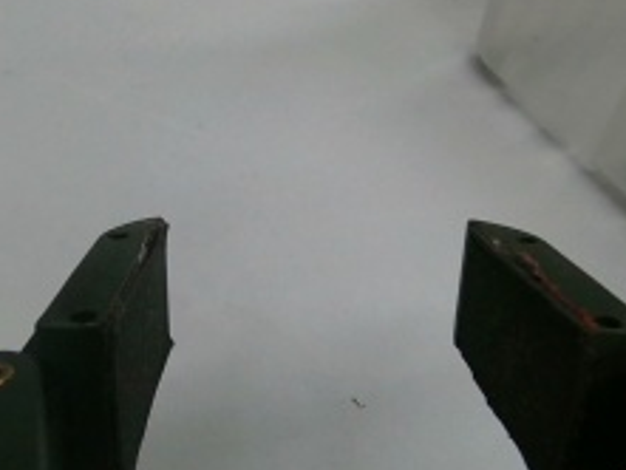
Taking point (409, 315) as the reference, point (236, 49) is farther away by 7.2 centimeters.
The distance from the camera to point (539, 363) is 8.3 centimeters.
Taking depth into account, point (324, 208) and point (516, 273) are 13.3 centimeters apart.
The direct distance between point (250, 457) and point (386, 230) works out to 9.1 centimeters.
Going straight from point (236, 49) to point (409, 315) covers 14.3 centimeters.
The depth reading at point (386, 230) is 21.6 centimeters.
